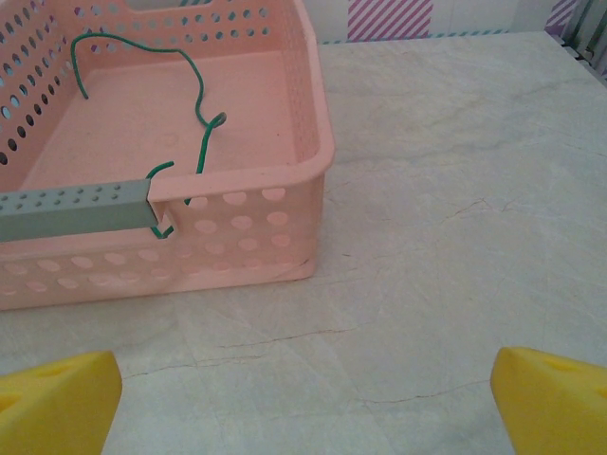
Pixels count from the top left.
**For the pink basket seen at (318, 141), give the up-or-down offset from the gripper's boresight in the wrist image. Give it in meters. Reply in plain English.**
The gripper's vertical error to the pink basket seen at (318, 141), expressed in its own frame, is 0.040 m up.

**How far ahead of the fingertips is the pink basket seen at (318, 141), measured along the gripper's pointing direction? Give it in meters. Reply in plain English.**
In the gripper's forward direction, the gap from the tips to the pink basket seen at (318, 141) measures 0.073 m.

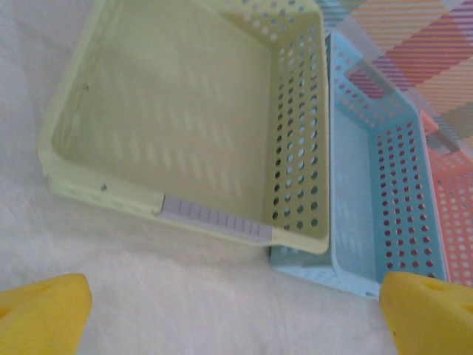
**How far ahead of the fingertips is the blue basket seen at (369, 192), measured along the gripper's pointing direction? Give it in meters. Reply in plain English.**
In the gripper's forward direction, the gap from the tips to the blue basket seen at (369, 192) measures 0.318 m.

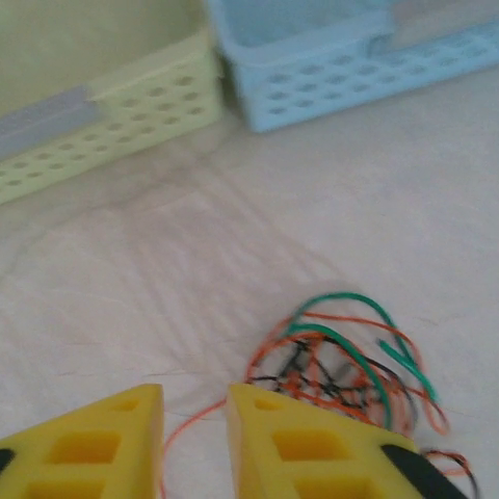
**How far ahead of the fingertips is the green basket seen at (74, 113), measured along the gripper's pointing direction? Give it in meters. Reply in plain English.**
In the gripper's forward direction, the gap from the tips to the green basket seen at (74, 113) measures 0.121 m.

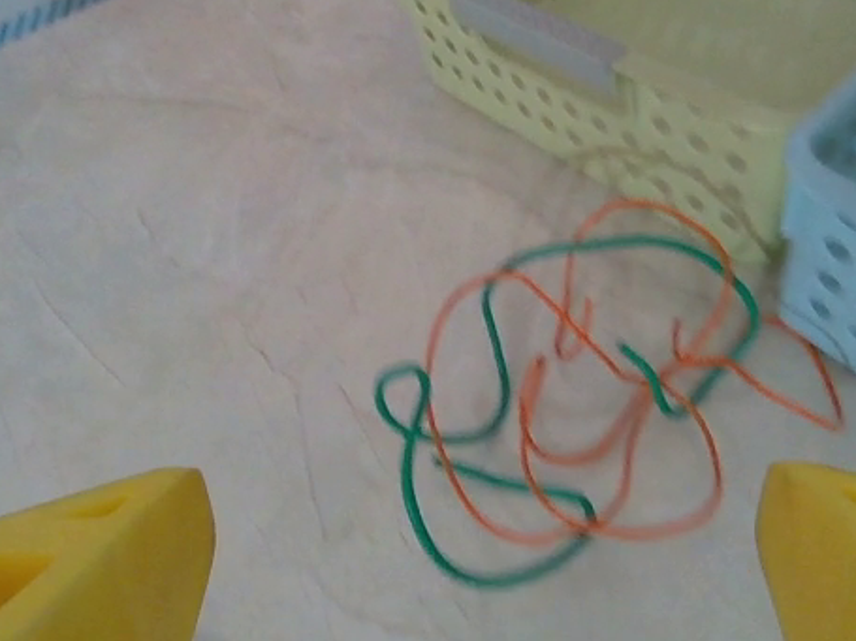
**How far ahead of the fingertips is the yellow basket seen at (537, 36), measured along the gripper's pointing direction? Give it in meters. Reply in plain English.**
In the gripper's forward direction, the gap from the tips to the yellow basket seen at (537, 36) measures 0.187 m.

